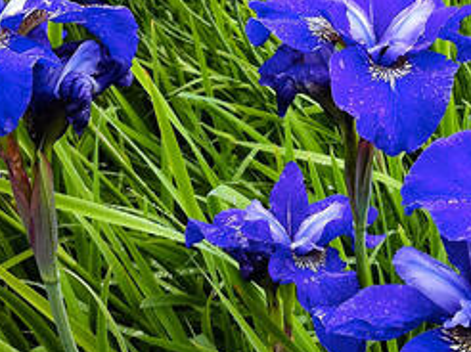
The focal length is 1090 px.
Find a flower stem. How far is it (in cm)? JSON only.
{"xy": [358, 194], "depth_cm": 41.2}
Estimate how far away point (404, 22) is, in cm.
39.4
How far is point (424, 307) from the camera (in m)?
0.306
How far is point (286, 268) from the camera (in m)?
0.424
